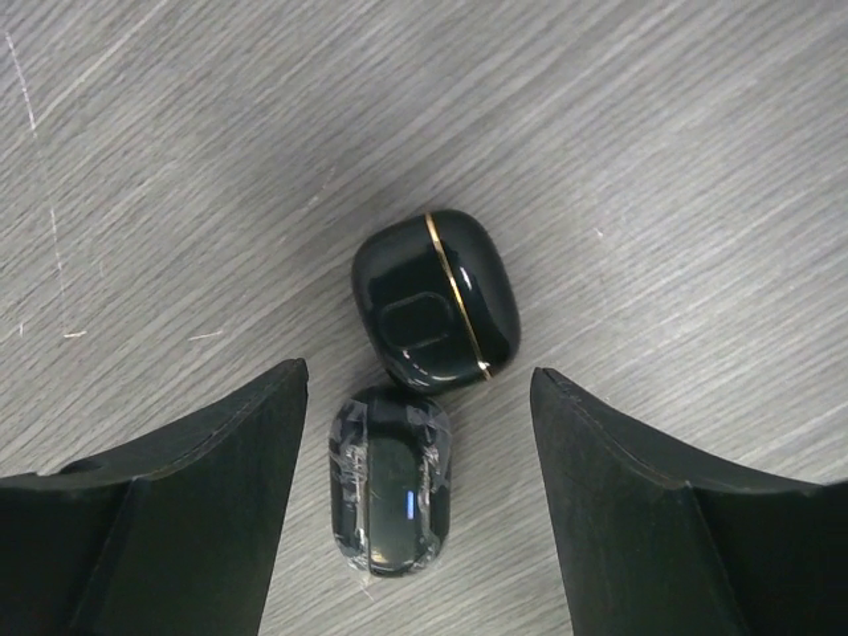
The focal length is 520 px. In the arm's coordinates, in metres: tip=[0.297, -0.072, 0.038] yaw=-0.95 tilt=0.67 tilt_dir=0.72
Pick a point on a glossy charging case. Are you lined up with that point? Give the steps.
Glossy charging case: at (436, 302)
Spot straight below the gripper: (416, 378)
Error right in the picture ≈ 0.005 m
Error up in the picture ≈ 0.023 m
Picture right, in the arm's axes = (cos(yaw), sin(yaw)) = (cos(-0.95), sin(-0.95)) = (0.582, -0.813)
Picture up, in the arm's axes = (-sin(yaw), cos(yaw)) = (0.813, 0.582)
Move = error right × picture right + error up × picture up = 0.005 × (0.582, -0.813) + 0.023 × (0.813, 0.582) = (0.022, 0.009) m
Goal = tip + move = (0.297, -0.072) + (0.022, 0.009) = (0.319, -0.063) m
Distance to move = √(0.022² + 0.009²) = 0.024 m
Lined up (within 0.02 m)? 0.024 ≥ 0.02, so no
